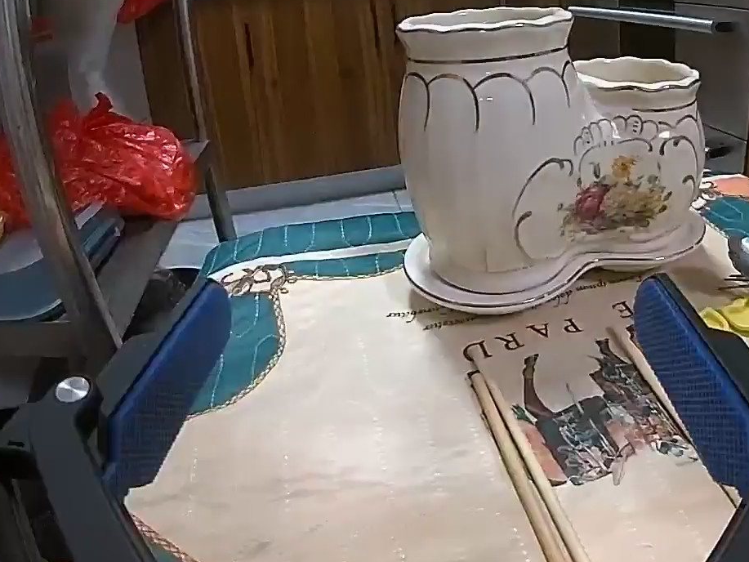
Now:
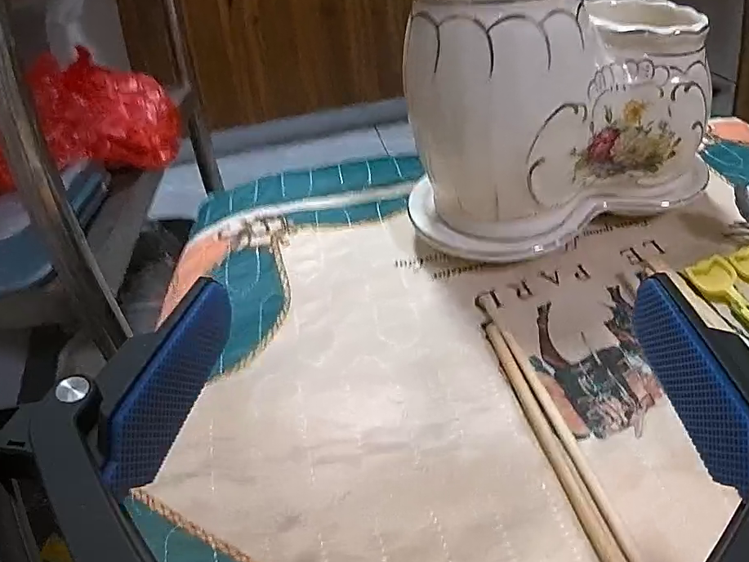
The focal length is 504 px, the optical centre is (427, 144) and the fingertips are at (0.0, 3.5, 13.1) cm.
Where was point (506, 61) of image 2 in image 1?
[492, 118]
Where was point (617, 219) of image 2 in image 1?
[610, 274]
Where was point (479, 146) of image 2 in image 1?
[467, 200]
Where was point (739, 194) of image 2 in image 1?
[733, 247]
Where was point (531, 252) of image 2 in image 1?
[521, 305]
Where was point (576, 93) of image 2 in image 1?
[561, 148]
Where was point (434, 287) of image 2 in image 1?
[425, 337]
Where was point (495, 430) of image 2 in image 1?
[472, 474]
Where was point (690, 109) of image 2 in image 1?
[680, 163]
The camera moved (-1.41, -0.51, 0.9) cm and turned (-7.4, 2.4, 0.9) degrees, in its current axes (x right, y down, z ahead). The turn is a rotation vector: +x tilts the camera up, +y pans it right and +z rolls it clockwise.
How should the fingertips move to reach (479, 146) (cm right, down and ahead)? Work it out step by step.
Match in image 1: (467, 200)
Lens distortion: small
Without the rotation = (467, 200) rotated by (7.4, -2.4, -0.9) degrees = (446, 134)
Shift in x = 446 - 479 = -33 px
Pixels from centre = 446 - 427 = 19 px
Depth = (focal length * move right - pixels from centre * move ahead) / shift = (504 * (-1.41) - 19 * 0.9) / (-33) = (-710.64 - 17.1) / (-33) = -727.74 / (-33) = 22.1 cm
Right of the camera = (x - centre x) * depth / focal length = (479 - 427) * 22.1 / 504 = 2.3 cm
Down from the camera = (y - centre y) * depth / focal length = (146 - 144) * 22.1 / 504 = 0.1 cm
From the fingertips = (right, down, depth) - fingertips = (2.3, 0.1, 22.1) - (0.0, 3.5, 13.1) = (2.3, -3.4, 9.0) cm
Between the fingers? no
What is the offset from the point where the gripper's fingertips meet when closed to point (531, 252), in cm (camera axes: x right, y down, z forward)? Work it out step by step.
Match in image 1: (521, 305)
Lens distortion: small
Without the rotation = (521, 305) rotated by (7.4, -2.4, -0.9) degrees = (499, 234)
Shift in x = 499 - 531 = -32 px
Pixels from centre = 499 - 427 = 72 px
Depth = (focal length * move right - pixels from centre * move ahead) / shift = (504 * (-1.41) - 72 * 0.9) / (-32) = (-710.64 - 64.8) / (-32) = -775.44 / (-32) = 24.2 cm
Right of the camera ~ 5.2 cm
Down from the camera ~ 5.4 cm
From the fingertips = (right, down, depth) - fingertips = (5.2, 5.4, 24.2) - (0.0, 3.5, 13.1) = (5.2, 1.9, 11.1) cm
Between the fingers? no
